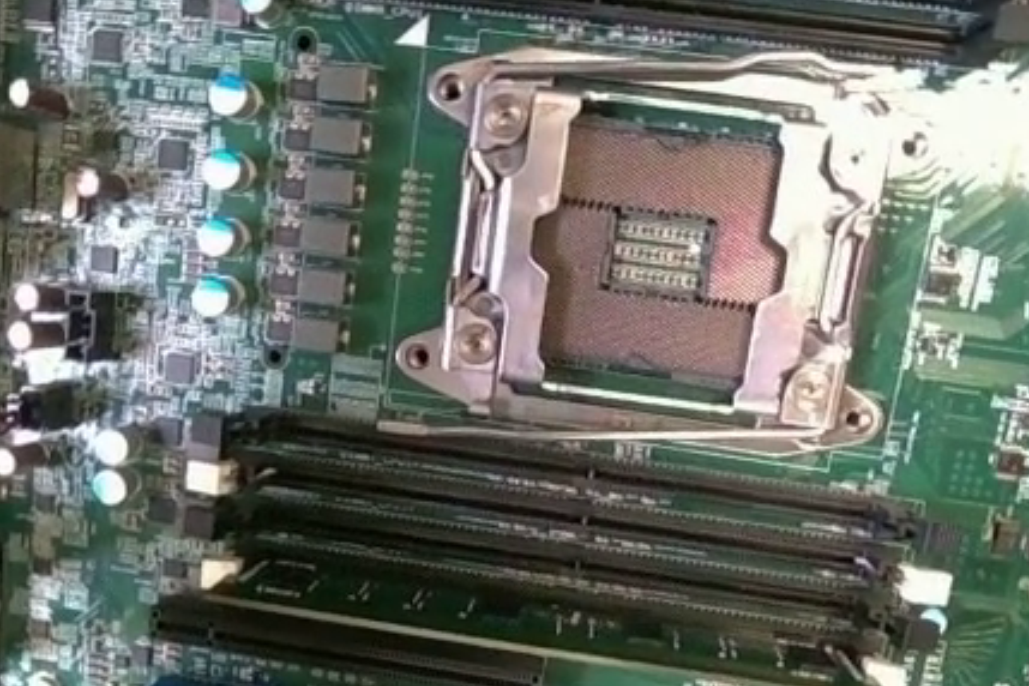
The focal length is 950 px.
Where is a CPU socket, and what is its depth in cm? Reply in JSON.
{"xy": [653, 255], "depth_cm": 19.5}
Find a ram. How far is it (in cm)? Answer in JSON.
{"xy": [540, 593], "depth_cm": 20.7}
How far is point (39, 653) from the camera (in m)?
0.229
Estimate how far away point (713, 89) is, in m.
0.188
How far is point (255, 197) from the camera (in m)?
0.203
